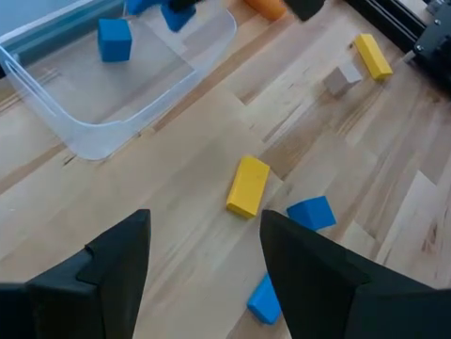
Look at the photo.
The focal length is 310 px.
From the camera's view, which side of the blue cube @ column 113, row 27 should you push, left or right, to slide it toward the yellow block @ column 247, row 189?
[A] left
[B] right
A
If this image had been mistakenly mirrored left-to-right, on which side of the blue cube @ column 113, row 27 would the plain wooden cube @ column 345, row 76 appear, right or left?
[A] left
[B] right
A
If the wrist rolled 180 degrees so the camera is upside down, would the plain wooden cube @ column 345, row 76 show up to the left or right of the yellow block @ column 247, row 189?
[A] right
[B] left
B
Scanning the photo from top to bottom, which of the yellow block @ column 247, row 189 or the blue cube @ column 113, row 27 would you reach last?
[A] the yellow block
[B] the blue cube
A
